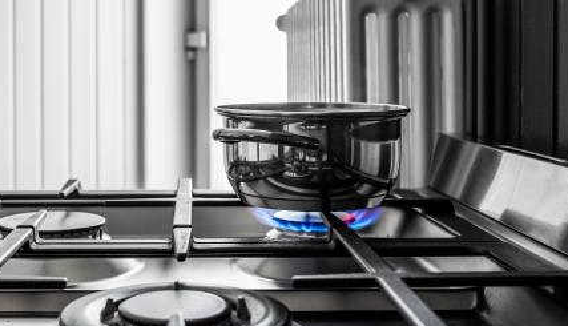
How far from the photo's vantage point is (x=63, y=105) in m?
2.51

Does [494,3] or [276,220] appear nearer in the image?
[276,220]

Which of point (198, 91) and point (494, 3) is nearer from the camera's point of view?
point (494, 3)

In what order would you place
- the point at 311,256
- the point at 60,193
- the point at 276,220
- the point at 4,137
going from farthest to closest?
1. the point at 4,137
2. the point at 60,193
3. the point at 276,220
4. the point at 311,256

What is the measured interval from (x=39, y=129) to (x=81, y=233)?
1.87 metres

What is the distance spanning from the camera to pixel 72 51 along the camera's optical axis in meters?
2.50

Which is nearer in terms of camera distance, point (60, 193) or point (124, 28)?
point (60, 193)

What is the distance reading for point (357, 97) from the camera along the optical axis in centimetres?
104

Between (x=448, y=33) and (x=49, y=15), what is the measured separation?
178cm

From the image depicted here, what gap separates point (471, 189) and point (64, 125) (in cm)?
192

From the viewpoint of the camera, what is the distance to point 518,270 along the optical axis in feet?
1.79

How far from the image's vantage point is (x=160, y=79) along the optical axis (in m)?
2.57

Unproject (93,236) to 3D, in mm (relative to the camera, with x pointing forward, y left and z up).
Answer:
(746, 176, -68)

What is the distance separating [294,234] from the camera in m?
0.72

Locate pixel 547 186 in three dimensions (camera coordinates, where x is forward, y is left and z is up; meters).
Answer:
(0.68, -0.22, -0.02)

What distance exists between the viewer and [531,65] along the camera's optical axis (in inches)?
35.5

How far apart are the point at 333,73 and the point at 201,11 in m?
1.45

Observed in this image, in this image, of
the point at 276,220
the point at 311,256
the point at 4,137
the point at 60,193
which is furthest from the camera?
the point at 4,137

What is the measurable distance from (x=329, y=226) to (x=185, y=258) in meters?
0.13

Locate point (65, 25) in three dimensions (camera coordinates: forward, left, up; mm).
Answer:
(2487, 685, 429)

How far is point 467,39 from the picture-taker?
39.2 inches

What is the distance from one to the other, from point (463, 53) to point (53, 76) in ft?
5.86

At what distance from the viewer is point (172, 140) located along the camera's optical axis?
261 cm
